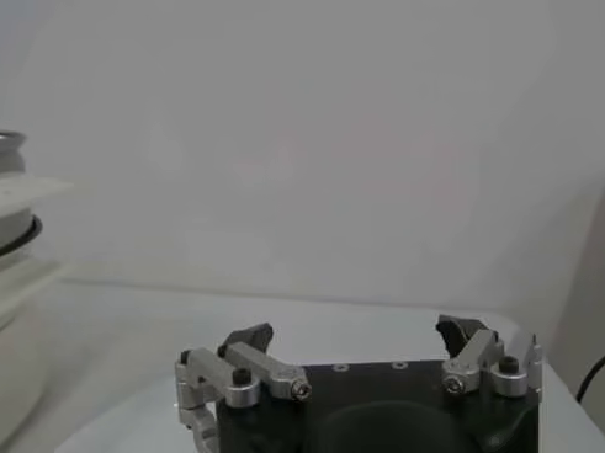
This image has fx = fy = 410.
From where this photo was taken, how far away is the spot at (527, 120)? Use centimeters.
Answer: 47.6 centimeters
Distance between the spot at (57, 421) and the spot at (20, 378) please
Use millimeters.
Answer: 48 millimeters
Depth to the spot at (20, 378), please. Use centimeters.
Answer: 32.5 centimeters
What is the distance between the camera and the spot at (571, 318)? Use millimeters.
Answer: 533 millimeters
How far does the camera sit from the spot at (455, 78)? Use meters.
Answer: 0.476 meters
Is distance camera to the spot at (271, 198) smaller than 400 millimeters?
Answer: no
